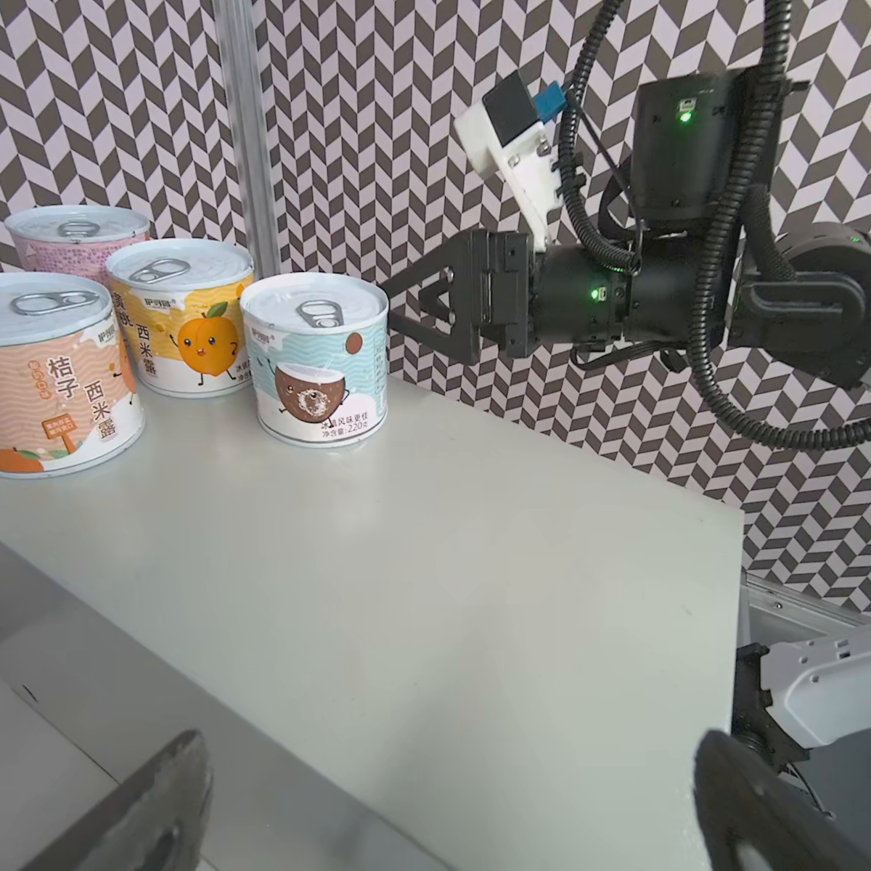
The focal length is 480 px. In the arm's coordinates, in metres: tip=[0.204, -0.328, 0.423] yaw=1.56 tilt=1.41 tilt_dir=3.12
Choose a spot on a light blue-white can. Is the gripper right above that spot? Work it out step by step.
Light blue-white can: at (315, 316)
Where the gripper would land: below the image
Gap right in the image ~ -0.062 m
Gap up in the image ~ 0.194 m
Image right, in the arm's axes = (cos(yaw), sin(yaw)) = (cos(1.56), sin(1.56)) = (0.011, 1.000)
Image up, in the arm's axes = (-sin(yaw), cos(yaw)) = (-1.000, 0.011)
Move = gap right * image right + gap up * image up = -0.062 * (0.011, 1.000) + 0.194 * (-1.000, 0.011) = (-0.195, -0.060) m
Goal = tip + move = (0.204, -0.328) + (-0.195, -0.060) = (0.009, -0.388) m
Distance to move = sqrt((-0.195)**2 + (-0.060)**2) = 0.204 m
Lined up (within 0.02 m)? 0.204 >= 0.02, so no
